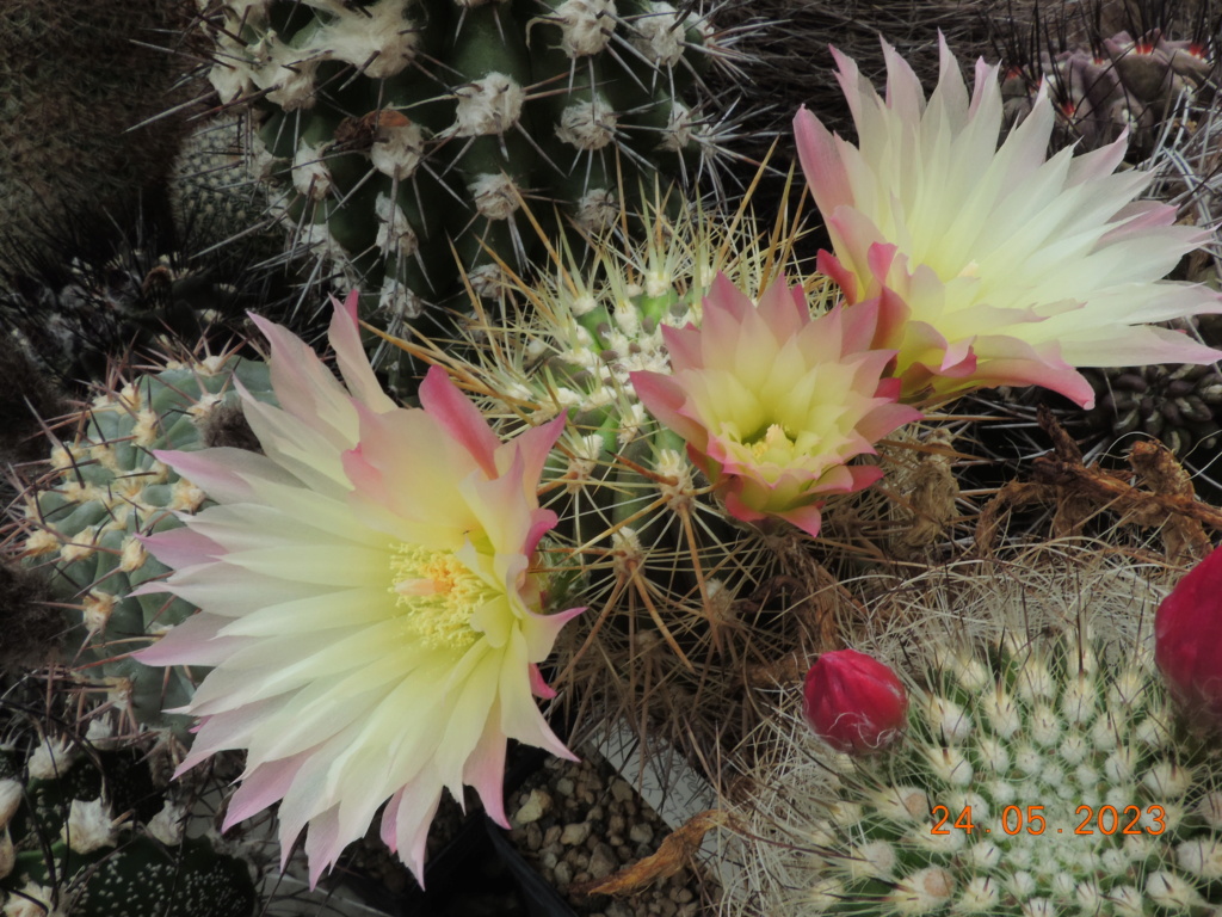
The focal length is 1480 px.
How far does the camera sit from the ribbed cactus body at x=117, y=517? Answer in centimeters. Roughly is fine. 23 cm
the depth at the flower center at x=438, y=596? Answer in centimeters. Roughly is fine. 19 cm
